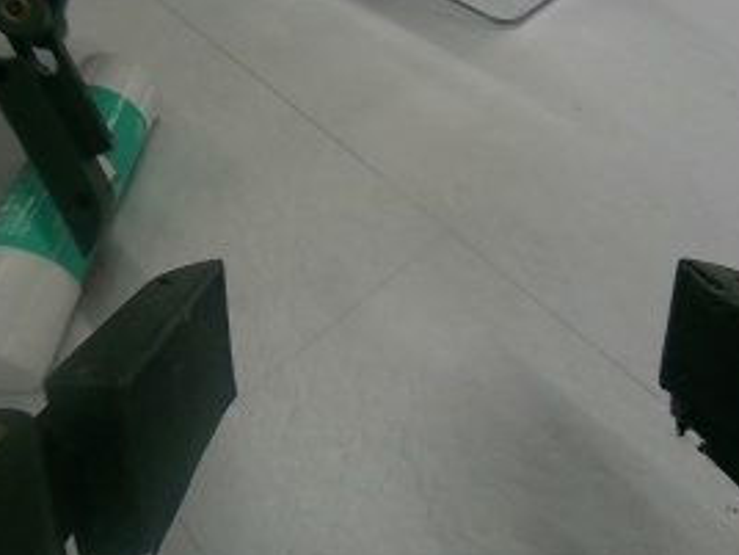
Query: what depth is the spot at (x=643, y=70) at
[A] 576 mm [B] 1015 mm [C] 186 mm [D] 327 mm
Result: [C]
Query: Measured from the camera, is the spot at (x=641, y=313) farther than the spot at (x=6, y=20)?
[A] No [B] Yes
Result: [B]
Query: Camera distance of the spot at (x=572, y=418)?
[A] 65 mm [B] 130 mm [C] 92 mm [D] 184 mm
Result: [B]
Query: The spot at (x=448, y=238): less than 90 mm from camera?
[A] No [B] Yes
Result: [A]
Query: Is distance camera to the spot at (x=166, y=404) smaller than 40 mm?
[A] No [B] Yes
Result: [A]
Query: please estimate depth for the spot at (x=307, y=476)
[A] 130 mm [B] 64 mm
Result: [A]
